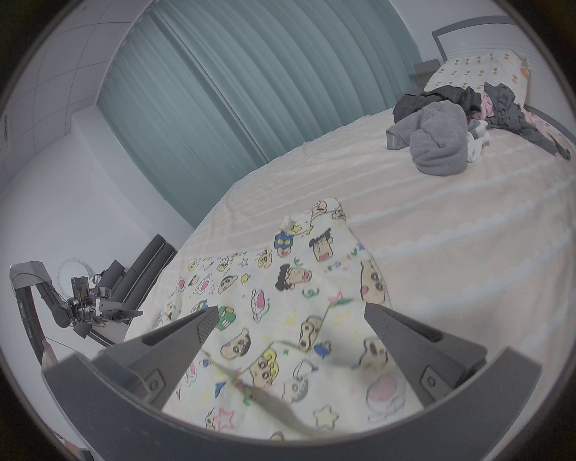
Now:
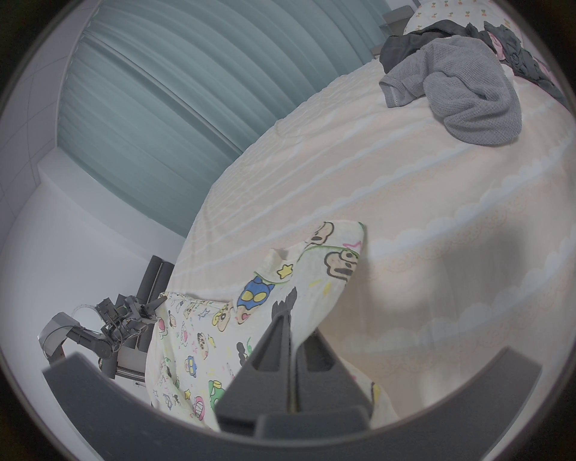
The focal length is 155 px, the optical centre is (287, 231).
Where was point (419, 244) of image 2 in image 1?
[380, 217]
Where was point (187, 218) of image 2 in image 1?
[199, 208]
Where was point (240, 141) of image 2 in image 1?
[267, 151]
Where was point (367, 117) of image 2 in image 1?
[372, 153]
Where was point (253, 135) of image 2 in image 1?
[280, 148]
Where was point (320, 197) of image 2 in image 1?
[330, 196]
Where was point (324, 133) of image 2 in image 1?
[341, 159]
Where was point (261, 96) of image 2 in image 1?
[295, 117]
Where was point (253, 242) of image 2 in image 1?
[278, 219]
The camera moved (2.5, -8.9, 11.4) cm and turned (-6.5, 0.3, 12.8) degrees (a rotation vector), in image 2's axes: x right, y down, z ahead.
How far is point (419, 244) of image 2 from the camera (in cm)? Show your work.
In image 1: (380, 217)
Lens distortion: too large to triangulate
Depth by eye ≈ 10.4 cm
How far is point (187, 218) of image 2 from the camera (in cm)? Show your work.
In image 1: (199, 208)
Lens distortion: too large to triangulate
Depth by eye ≈ 182.7 cm
